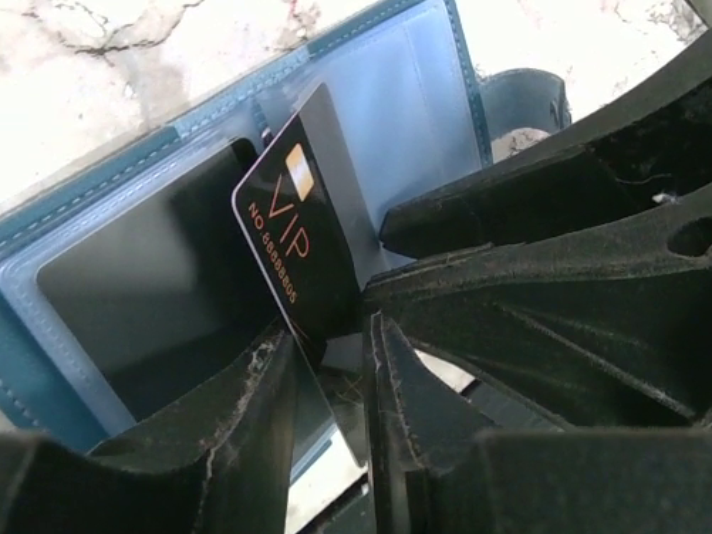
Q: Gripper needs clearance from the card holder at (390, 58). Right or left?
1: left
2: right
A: 1
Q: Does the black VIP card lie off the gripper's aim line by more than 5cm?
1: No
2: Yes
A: 1
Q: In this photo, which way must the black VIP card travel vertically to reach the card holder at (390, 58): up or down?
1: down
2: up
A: 2
